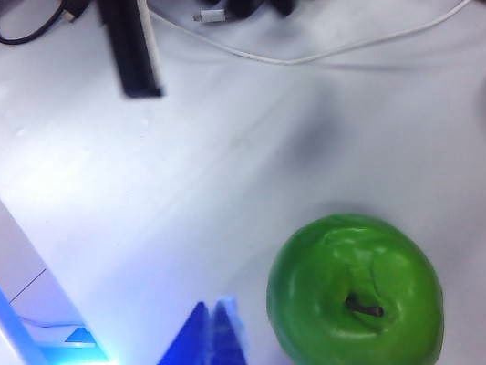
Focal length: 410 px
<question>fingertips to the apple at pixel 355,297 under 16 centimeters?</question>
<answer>Yes</answer>
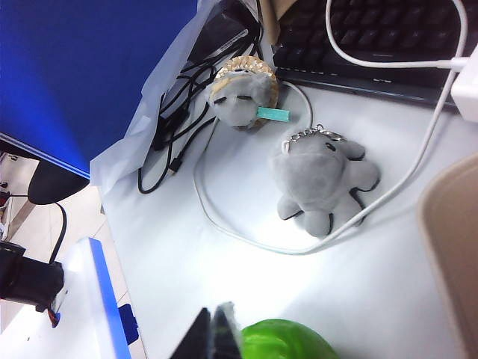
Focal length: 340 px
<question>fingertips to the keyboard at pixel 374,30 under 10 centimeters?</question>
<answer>No</answer>
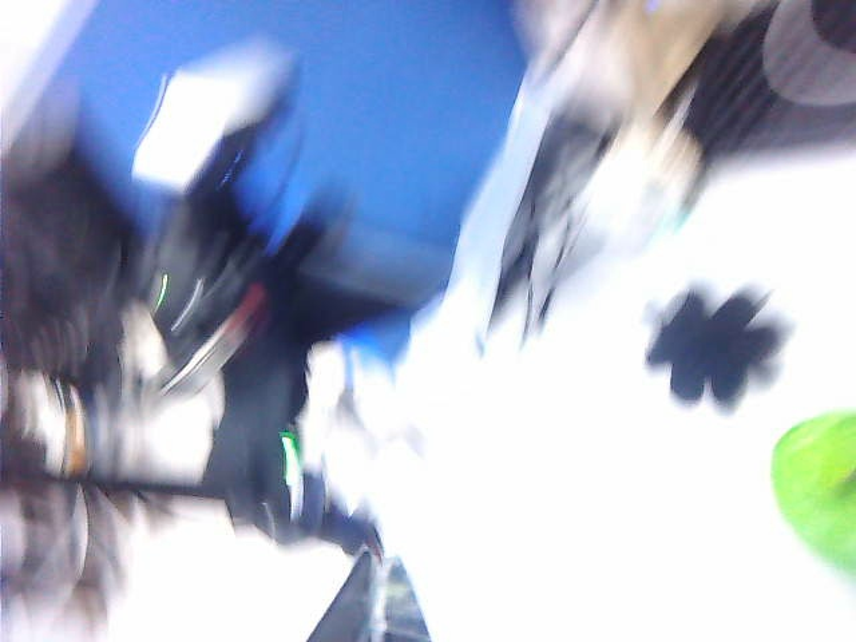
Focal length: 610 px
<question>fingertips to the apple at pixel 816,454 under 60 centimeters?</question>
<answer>Yes</answer>
